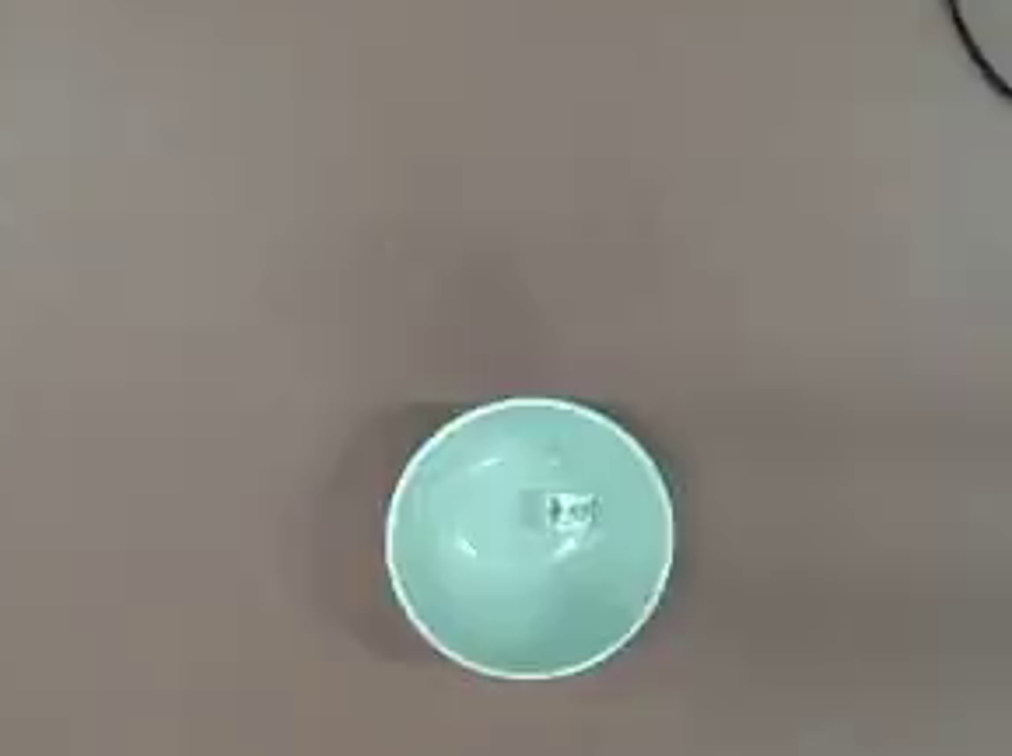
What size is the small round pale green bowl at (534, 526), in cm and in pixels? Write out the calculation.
True span ≈ 12.4 cm
Edge pixels: (386, 539), (674, 539)
Span in pixels = 674 - 386 = 288 px
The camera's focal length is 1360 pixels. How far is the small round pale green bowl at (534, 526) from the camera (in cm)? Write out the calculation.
Distance = focal length * true span / span in pixels = 1360 * 12.4 / 288 = 58.6 cm
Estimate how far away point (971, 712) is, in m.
0.634
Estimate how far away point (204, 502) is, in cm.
62.5
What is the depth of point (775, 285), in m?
0.604
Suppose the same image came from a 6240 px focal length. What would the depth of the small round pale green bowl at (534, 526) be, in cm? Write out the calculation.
Distance = focal length * true span / span in pixels = 6240 * 12.4 / 288 = 268.7 cm
